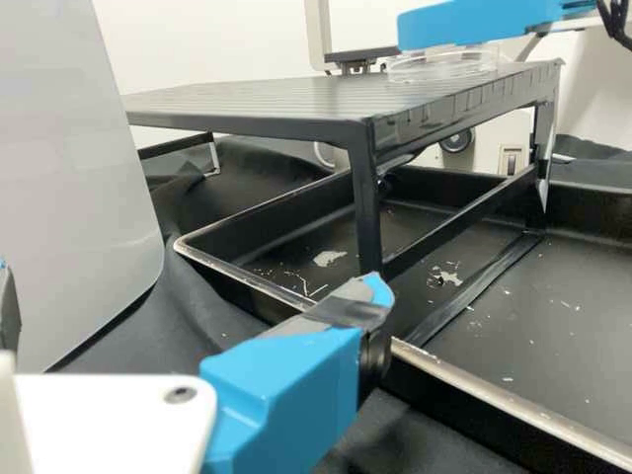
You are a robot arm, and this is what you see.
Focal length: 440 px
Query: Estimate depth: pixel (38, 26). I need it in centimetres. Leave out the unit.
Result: 28.0
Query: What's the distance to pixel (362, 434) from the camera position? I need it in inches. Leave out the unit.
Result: 9.0
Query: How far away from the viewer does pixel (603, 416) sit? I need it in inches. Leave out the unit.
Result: 9.0
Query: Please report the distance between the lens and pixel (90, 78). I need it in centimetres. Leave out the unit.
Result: 31.9
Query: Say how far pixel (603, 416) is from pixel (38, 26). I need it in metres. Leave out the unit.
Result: 0.394
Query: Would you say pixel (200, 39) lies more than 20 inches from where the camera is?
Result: yes
